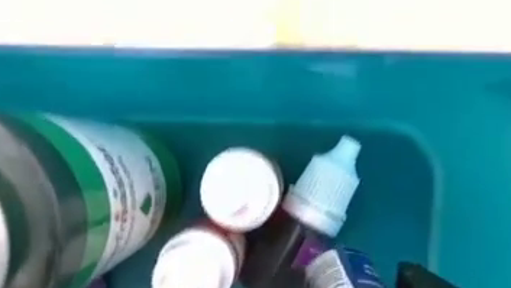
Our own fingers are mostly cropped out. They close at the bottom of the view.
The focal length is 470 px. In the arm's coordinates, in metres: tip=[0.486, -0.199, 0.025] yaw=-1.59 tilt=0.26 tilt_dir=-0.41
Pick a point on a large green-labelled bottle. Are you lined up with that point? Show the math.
Large green-labelled bottle: pixel (9, 219)
Spot straight below the gripper: (346, 276)
Gap right in the picture: about -0.056 m
Gap up in the picture: about 0.020 m
Picture right, in the arm's axes = (cos(yaw), sin(yaw)) = (cos(-1.59), sin(-1.59)) = (-0.019, -1.000)
Picture up, in the arm's axes = (-sin(yaw), cos(yaw)) = (1.000, -0.019)
Move = gap right * picture right + gap up * picture up = -0.056 * (-0.019, -1.000) + 0.020 * (1.000, -0.019) = (0.021, 0.056) m
Goal = tip + move = (0.486, -0.199) + (0.021, 0.056) = (0.507, -0.143) m
Length of the move = sqrt(0.021^2 + 0.056^2) = 0.060 m
Lined up (within 0.02 m)? 0.060 >= 0.02, so no
